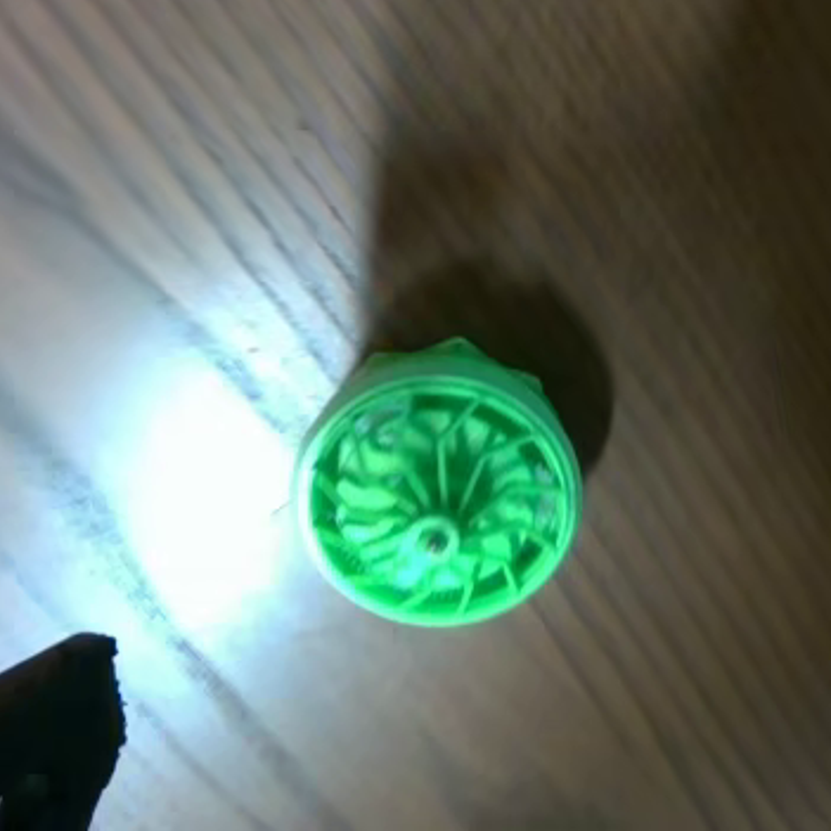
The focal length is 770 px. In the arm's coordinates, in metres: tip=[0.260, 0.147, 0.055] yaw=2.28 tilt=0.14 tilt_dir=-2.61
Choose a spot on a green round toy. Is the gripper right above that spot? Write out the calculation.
Green round toy: at (439, 488)
Spot straight below the gripper: (463, 524)
Gap right in the image ≈ -0.004 m
Gap up in the image ≈ 0.006 m
Image right, in the arm's axes = (cos(yaw), sin(yaw)) = (cos(2.28), sin(2.28)) = (-0.651, 0.759)
Image up, in the arm's axes = (-sin(yaw), cos(yaw)) = (-0.759, -0.651)
Move = gap right × image right + gap up × image up = -0.004 × (-0.651, 0.759) + 0.006 × (-0.759, -0.651) = (-0.002, -0.007) m
New position = tip + move = (0.260, 0.147) + (-0.002, -0.007) = (0.258, 0.140) m
Distance to move = √((-0.002)² + (-0.007)²) = 0.007 m
Lined up (within 0.02 m)? 0.007 < 0.02, so yes
